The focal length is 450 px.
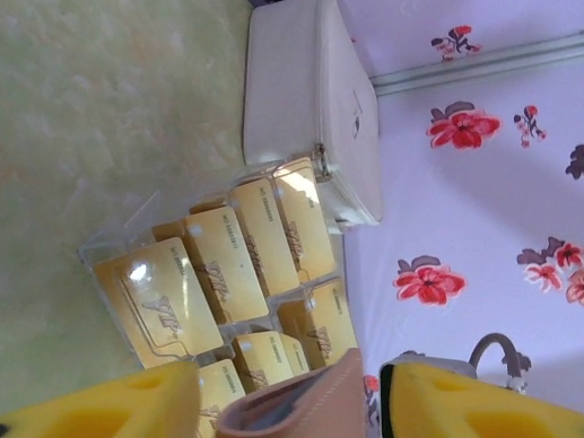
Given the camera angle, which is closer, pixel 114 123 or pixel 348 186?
pixel 114 123

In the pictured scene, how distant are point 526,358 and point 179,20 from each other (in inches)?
27.41

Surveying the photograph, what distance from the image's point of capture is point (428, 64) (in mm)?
773

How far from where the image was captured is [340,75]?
0.494m

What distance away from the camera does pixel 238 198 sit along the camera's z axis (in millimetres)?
285

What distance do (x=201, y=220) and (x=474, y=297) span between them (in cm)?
60.3

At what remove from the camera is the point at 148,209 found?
28.9 centimetres

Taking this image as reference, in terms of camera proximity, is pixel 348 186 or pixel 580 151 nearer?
pixel 348 186

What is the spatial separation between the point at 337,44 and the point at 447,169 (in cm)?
37.4

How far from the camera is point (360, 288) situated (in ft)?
2.676

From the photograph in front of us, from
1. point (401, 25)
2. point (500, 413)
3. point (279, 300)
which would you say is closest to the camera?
point (500, 413)

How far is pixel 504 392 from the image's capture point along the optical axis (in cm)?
7.5

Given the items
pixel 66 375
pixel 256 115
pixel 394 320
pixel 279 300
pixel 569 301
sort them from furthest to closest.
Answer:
pixel 394 320, pixel 569 301, pixel 256 115, pixel 279 300, pixel 66 375

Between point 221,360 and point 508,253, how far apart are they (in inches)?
23.16

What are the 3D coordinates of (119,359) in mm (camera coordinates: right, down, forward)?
(-109, 88, 278)

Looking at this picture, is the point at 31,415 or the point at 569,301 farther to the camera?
the point at 569,301

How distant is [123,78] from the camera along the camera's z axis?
0.306 metres

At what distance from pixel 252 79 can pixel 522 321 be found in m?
0.572

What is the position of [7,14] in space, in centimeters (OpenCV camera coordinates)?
(-14.9, -10.7, 22.8)

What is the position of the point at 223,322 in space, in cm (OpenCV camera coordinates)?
(-4.8, 7.3, 31.2)

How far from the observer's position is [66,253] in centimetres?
24.9

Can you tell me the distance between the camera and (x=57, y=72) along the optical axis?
254 millimetres

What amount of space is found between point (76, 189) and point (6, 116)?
54mm
